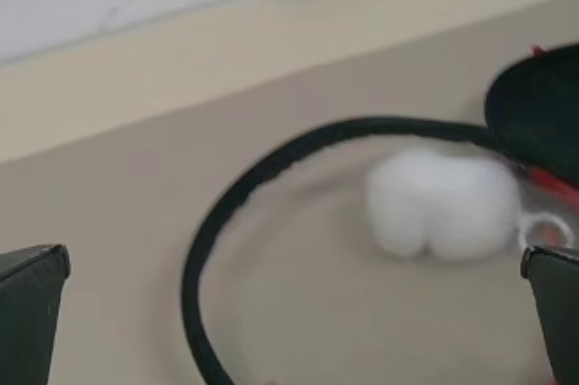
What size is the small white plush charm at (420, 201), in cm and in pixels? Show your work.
True size: about 6.5 cm
Endpoints: (366, 197), (518, 209)
Size in pixels = sqrt((518 - 366)^2 + (209 - 197)^2) = 152 px
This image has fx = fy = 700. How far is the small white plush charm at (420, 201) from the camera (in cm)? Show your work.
Distance = focal length * true size / size in pixels = 700 * 6.5 / 152 = 29.9 cm
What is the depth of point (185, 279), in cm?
30.1
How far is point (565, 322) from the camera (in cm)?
9.2
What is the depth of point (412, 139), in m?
0.384
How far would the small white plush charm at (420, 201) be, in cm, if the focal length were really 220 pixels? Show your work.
Distance = focal length * true size / size in pixels = 220 * 6.5 / 152 = 9.4 cm
